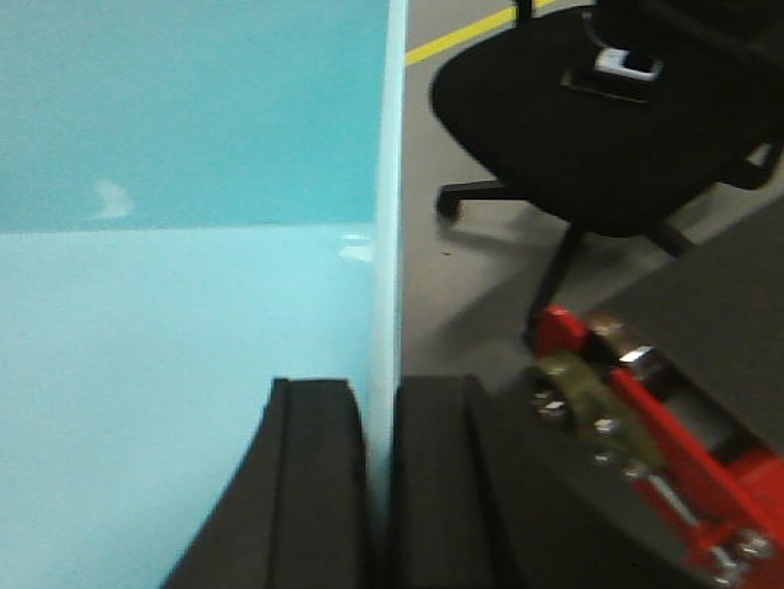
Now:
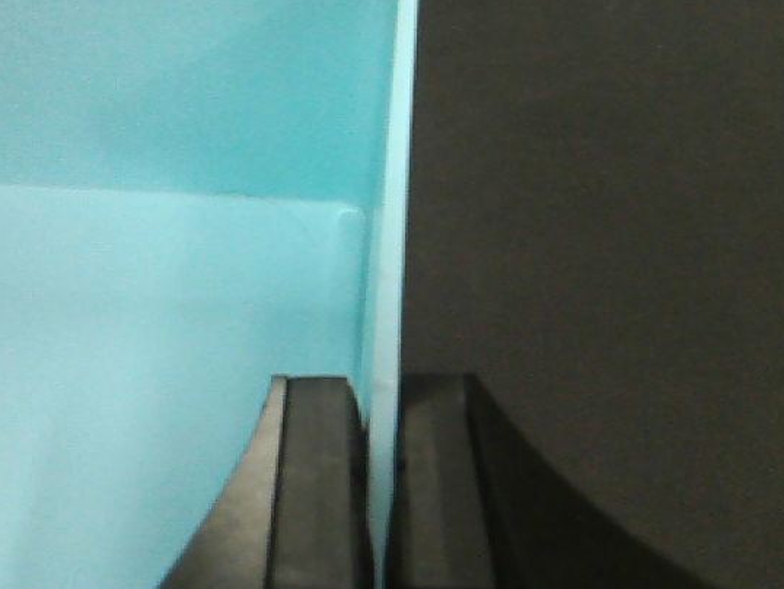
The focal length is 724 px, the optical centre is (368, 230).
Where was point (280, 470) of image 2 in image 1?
on the gripper
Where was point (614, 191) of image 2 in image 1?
[672, 311]
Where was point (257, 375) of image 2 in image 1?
hidden
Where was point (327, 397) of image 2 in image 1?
on the gripper
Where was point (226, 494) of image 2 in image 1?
on the gripper
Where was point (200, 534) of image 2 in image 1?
on the gripper
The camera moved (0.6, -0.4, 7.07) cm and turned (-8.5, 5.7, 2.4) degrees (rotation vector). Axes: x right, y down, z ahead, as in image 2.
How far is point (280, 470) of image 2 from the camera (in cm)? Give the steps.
Same point in image 1: it moves with the camera, so can't triangulate
Depth by eye ≈ 9.5 cm
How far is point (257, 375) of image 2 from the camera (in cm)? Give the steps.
Same point in image 1: hidden, so can't triangulate
Depth by eye ≈ 23.0 cm
